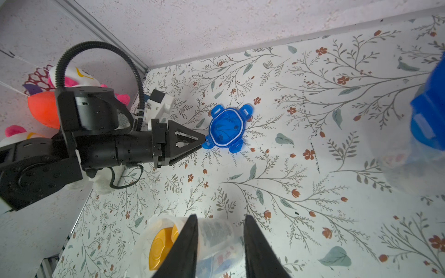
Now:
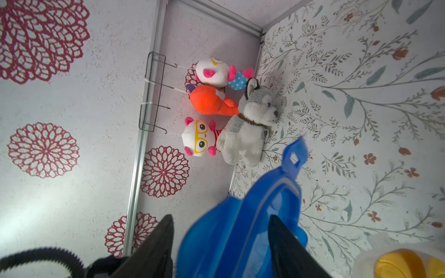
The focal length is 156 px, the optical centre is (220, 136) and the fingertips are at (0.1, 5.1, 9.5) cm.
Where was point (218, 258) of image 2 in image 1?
out of view
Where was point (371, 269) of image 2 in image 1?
[148, 245]
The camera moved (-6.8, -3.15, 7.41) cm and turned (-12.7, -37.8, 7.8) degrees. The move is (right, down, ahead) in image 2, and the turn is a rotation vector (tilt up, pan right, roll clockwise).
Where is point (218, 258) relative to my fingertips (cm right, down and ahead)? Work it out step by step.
Same point in image 1: out of view, so can't triangulate
Depth by eye ≈ 9.0 cm
Right of the camera ≈ -0.1 cm
Down from the camera ≈ 6.6 cm
From the fingertips = (right, down, depth) − fingertips = (-0.1, 6.6, 9.0) − (0.1, 5.1, 9.5) = (-0.2, 1.5, -0.5) cm
Would closing now pinch that exact spot? maybe
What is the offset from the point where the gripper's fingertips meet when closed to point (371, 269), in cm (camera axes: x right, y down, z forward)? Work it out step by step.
Same point in image 1: (148, 245)
Lens distortion: small
Corrected for the turn = (148, 245) rotated by (12.7, 37.8, -7.8) degrees = (269, 197)
Disparity in x = 269 − 371 = -102 px
Pixels from centre = 269 − 220 = 49 px
Depth = (focal length × move right − pixels from centre × move ahead) / disparity = (156 × (-6.8) − 49 × 7.41) / (-102) = (-1060.8 − 363.09) / (-102) = -1423.89 / (-102) = 14.0 cm
Right of the camera ≈ 13.6 cm
Down from the camera ≈ 11.2 cm
From the fingertips = (right, down, depth) − fingertips = (13.6, 11.2, 14.0) − (0.1, 5.1, 9.5) = (13.5, 6.1, 4.5) cm
Would closing now pinch that exact spot? no
